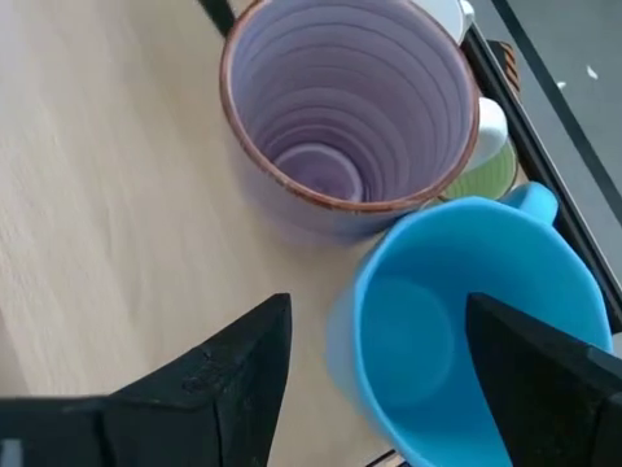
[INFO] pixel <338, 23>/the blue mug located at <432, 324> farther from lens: The blue mug located at <432, 324>.
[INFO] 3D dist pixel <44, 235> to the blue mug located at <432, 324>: 196mm.
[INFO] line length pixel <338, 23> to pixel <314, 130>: 59mm.
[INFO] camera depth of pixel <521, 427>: 77mm.
